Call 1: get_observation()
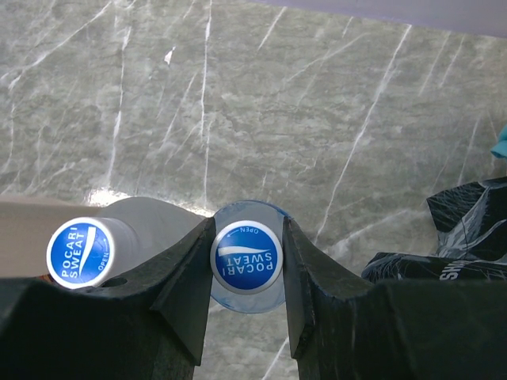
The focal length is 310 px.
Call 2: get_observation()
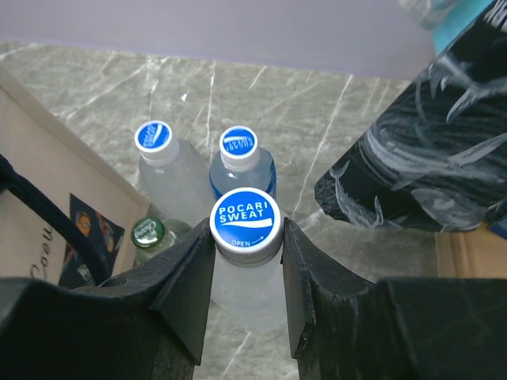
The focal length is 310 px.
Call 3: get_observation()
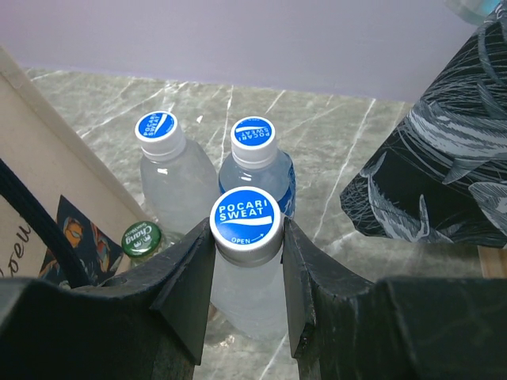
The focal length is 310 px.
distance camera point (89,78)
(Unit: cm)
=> 58.7cm
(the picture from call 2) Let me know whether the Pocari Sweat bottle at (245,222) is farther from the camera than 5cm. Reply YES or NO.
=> YES
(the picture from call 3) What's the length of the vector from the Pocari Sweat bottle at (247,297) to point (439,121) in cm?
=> 13.9cm
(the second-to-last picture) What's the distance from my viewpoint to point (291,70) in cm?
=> 54.1cm
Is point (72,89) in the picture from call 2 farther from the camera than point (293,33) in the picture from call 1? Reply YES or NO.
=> YES
